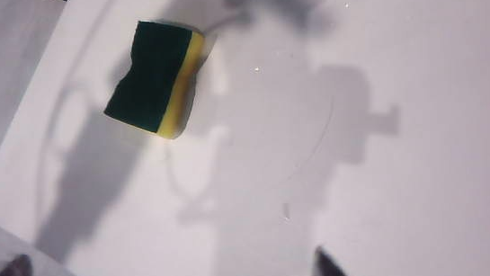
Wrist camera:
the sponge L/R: left
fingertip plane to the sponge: 27.6 centimeters
